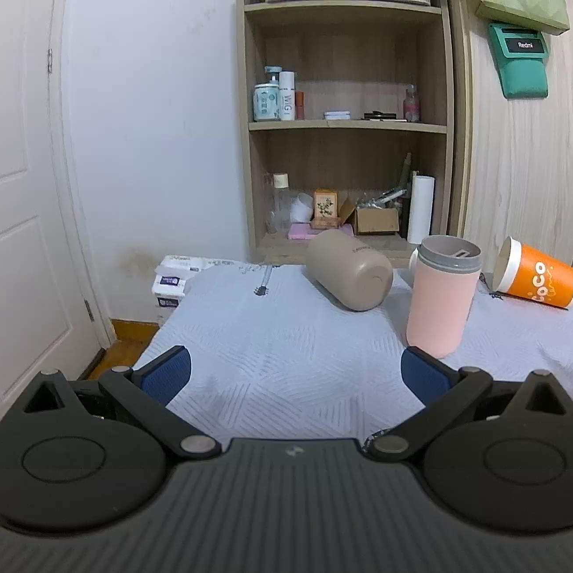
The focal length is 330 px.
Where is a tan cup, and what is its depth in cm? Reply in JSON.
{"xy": [350, 269], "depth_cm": 36.4}
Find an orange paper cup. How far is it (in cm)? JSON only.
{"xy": [537, 277], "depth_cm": 35.4}
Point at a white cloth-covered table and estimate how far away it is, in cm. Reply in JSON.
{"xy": [288, 347], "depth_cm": 33.4}
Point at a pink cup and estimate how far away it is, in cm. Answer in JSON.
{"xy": [442, 298], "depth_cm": 26.7}
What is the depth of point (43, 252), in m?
1.02
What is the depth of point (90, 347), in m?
1.32
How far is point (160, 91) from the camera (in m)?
0.99
